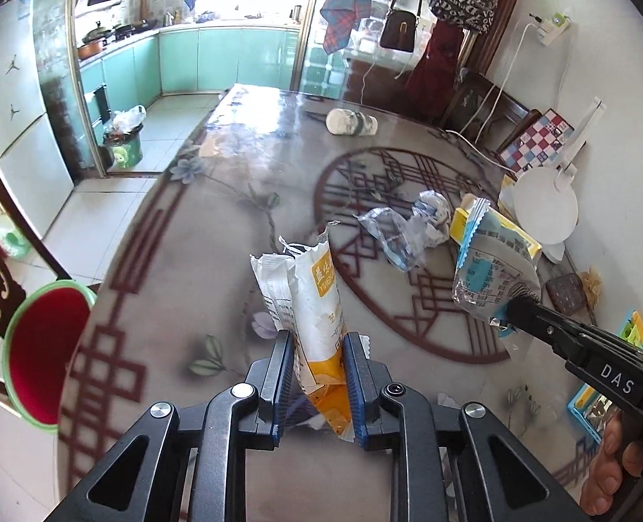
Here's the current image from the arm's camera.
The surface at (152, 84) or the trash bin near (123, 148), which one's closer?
the trash bin near (123, 148)
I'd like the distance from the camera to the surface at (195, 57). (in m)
1.814 m
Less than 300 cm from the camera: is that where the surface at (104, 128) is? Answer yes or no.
yes
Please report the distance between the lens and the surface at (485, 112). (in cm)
77.8 cm
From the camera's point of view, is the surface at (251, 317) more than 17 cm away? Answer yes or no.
yes
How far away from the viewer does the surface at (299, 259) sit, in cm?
9.6 cm
